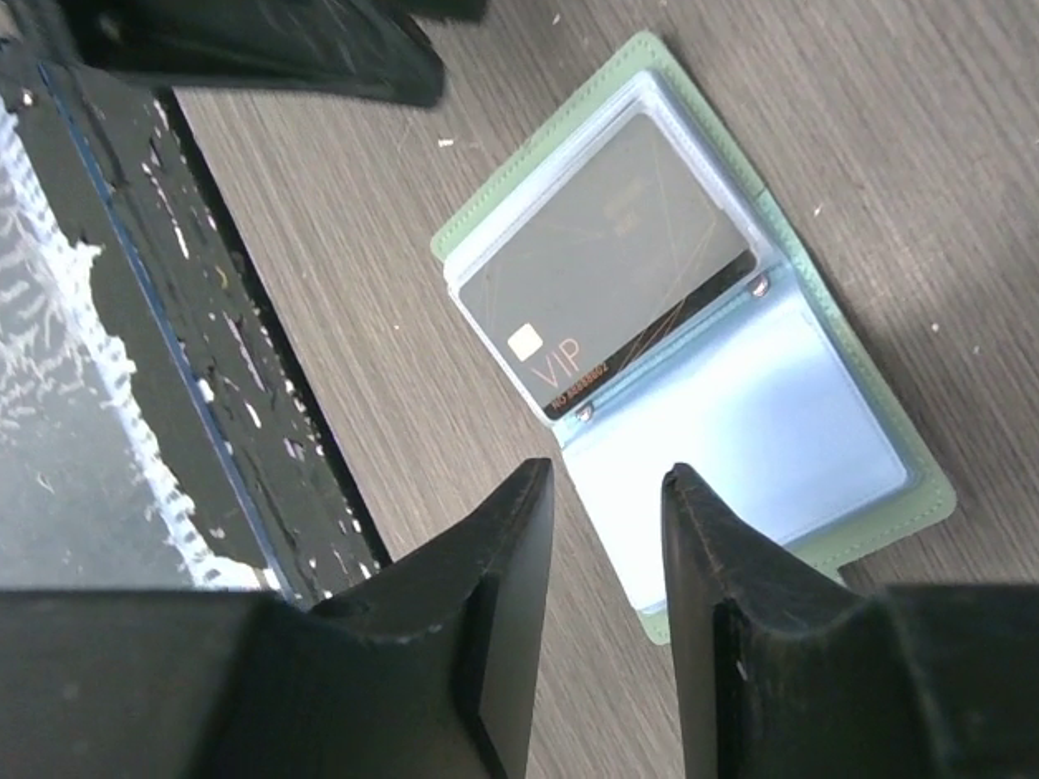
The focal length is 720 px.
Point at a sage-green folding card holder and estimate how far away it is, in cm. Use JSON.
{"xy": [608, 422], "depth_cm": 22.4}
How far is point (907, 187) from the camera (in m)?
0.187
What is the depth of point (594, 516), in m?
0.230
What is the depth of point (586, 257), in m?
0.214
